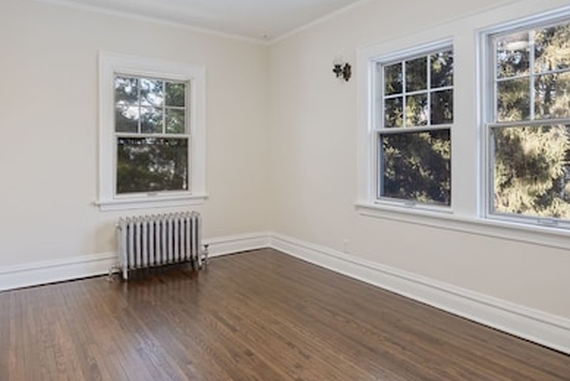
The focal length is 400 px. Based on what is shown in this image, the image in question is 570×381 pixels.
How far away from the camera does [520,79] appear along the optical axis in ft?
9.83

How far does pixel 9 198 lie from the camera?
369 centimetres

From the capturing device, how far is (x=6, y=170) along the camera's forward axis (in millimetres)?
3661

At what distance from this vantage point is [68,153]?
3.99 metres

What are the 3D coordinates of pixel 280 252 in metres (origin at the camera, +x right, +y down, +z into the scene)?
(-0.07, 0.79, 5.25)

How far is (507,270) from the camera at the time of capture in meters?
3.06

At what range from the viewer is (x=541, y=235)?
2.85 metres

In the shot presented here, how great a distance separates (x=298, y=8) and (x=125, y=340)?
3.53m

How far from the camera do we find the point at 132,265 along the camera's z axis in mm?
4125

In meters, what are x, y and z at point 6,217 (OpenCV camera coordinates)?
(-2.67, 0.25, 3.69)

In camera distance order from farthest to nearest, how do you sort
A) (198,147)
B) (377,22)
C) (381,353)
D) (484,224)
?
(198,147) > (377,22) > (484,224) > (381,353)

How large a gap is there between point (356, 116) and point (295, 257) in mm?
1922

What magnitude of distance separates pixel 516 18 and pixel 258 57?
3.24 meters

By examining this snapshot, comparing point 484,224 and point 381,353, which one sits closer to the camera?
point 381,353

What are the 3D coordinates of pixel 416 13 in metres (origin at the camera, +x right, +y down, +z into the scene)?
(1.17, -1.58, 3.53)

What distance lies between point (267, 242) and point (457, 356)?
3156 mm

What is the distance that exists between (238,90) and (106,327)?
3.27 meters

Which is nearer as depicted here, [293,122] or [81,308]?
[81,308]

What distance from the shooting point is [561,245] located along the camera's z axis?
2766 mm

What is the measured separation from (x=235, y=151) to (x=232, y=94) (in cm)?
75

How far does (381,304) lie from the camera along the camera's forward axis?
11.6ft

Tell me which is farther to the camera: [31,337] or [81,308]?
[81,308]

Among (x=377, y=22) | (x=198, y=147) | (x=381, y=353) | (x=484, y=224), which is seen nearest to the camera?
(x=381, y=353)
